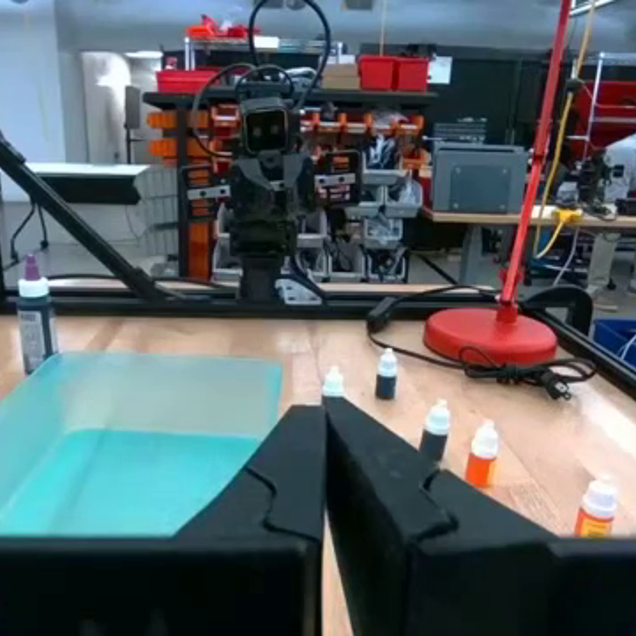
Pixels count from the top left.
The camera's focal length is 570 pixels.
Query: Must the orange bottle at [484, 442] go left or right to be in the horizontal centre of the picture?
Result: left
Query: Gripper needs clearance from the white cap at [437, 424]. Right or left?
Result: left
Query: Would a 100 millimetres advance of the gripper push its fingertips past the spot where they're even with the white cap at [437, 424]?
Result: no
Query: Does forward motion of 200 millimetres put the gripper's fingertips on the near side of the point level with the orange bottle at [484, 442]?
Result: yes
